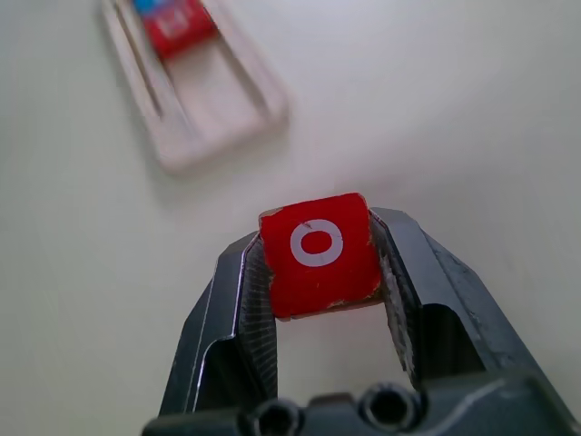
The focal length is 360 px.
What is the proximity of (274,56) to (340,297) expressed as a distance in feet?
0.39

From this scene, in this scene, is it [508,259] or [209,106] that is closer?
[508,259]

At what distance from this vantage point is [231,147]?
14.3 cm

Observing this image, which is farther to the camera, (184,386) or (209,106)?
(209,106)

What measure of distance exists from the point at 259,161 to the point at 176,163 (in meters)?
0.03

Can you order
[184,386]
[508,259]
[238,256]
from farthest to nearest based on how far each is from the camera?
[508,259], [238,256], [184,386]

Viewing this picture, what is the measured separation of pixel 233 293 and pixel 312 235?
3.2cm

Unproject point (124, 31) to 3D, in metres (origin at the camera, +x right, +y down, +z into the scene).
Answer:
(-0.081, -0.095, 0.180)

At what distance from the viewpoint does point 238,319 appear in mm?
65

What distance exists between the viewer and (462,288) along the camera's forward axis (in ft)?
0.20

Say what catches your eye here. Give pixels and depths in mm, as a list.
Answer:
- red tile (318, 253): 94 mm

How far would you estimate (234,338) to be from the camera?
6.2 cm

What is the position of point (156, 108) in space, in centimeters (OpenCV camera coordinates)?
(-5.5, -4.7, 15.2)

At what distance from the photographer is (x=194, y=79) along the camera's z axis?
0.16 m

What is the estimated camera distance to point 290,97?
0.15m

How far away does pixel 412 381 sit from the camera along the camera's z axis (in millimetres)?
71

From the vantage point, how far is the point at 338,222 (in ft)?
0.31

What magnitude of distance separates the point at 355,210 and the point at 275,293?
0.03m
